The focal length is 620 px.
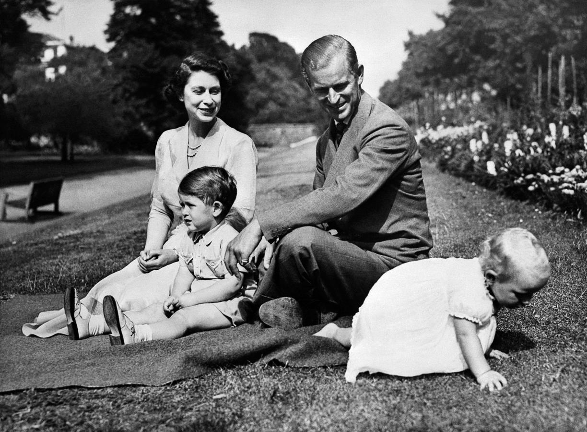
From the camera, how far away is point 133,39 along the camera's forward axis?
121 ft

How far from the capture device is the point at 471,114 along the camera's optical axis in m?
16.6

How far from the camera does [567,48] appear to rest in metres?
25.1

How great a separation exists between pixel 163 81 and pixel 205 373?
1511 inches

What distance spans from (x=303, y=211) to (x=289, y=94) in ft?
200

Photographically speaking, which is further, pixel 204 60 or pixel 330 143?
pixel 204 60

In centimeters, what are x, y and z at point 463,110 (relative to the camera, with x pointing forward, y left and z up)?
(1892, -516, 322)

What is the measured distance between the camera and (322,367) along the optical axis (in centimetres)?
296

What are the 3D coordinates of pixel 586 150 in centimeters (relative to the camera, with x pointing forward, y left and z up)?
(702, -331, 74)

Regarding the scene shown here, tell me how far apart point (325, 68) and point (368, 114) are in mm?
345

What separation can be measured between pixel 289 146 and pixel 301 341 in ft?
151

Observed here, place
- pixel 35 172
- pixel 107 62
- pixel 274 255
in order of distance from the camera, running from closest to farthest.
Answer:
pixel 274 255 → pixel 35 172 → pixel 107 62

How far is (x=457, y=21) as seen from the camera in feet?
120

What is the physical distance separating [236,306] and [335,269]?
0.78m

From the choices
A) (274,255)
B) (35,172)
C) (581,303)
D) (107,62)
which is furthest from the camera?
(107,62)

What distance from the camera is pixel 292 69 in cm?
6153

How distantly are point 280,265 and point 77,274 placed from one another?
3.15 meters

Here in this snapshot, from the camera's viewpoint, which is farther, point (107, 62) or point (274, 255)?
point (107, 62)

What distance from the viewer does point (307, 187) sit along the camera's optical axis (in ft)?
38.2

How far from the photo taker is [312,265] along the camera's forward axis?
10.00ft

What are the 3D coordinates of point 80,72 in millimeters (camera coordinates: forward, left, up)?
(35000, 12010, 8065)

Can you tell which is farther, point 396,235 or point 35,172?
point 35,172

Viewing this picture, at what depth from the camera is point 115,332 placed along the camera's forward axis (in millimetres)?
3273
